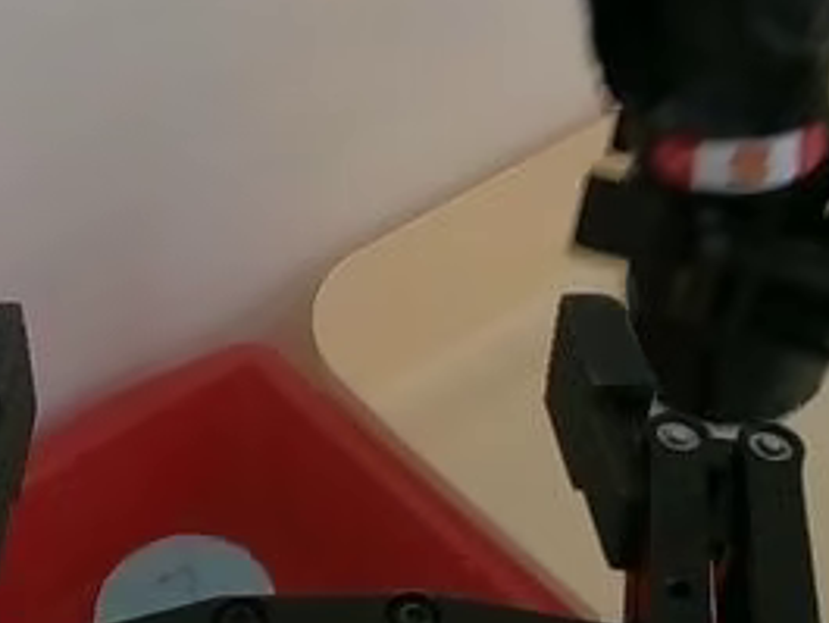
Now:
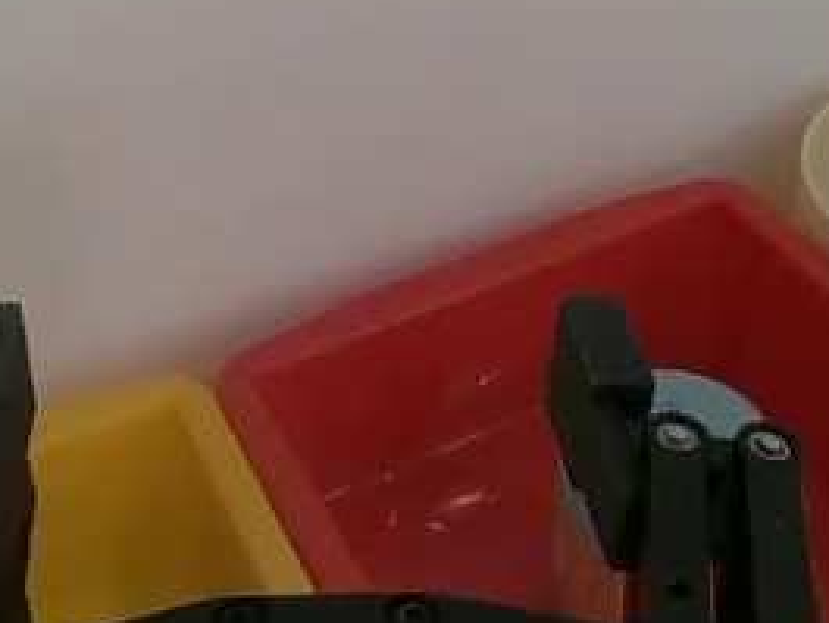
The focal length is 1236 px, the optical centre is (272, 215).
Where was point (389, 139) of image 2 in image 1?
out of view
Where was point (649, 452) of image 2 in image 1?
on the gripper
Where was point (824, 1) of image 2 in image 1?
[331, 179]
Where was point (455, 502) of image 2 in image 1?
out of view
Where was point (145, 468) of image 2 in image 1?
out of view
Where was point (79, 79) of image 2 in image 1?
out of view
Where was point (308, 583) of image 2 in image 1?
out of view
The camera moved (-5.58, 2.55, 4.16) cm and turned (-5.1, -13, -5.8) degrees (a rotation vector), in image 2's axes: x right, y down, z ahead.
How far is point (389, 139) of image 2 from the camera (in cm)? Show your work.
Same point in image 1: out of view, so can't triangulate
Estimated depth ~ 36.9 cm
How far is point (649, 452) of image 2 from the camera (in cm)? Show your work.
Same point in image 1: it moves with the camera, so can't triangulate
Estimated depth ~ 14.6 cm
